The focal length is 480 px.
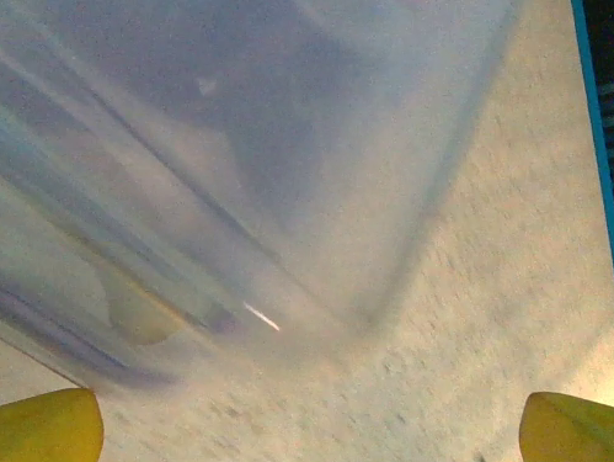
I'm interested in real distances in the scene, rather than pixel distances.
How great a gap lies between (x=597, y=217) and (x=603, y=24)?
225mm

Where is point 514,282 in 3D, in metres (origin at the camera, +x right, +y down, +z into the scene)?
(0.158, 0.039, 0.363)

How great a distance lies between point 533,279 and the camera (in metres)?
0.385

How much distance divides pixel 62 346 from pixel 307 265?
0.109 meters

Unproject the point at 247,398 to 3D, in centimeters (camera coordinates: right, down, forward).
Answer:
(-2.4, 6.9, 19.6)

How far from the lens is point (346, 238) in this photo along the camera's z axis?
0.797 feet

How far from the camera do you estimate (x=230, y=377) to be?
192 mm

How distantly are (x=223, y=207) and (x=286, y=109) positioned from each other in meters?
0.060

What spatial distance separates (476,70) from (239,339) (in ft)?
0.884

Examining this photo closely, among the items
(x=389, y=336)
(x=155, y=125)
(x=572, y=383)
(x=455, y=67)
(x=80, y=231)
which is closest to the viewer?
(x=80, y=231)

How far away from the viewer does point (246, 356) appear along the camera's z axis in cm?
19.7

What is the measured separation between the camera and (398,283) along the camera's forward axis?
0.881 ft

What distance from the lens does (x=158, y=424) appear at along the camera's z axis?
6.68 inches

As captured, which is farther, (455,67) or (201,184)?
(455,67)

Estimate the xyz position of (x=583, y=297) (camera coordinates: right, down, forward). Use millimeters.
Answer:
(264, 64, 455)

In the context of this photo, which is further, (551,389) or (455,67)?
(551,389)

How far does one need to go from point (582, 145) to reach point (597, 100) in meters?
0.102

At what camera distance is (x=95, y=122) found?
0.164 m

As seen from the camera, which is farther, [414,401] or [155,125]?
[414,401]

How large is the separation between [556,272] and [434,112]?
0.682 feet

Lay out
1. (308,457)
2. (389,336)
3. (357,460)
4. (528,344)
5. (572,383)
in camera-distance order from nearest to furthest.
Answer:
(308,457)
(357,460)
(389,336)
(528,344)
(572,383)

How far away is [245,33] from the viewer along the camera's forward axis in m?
0.210

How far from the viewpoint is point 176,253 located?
0.180 metres
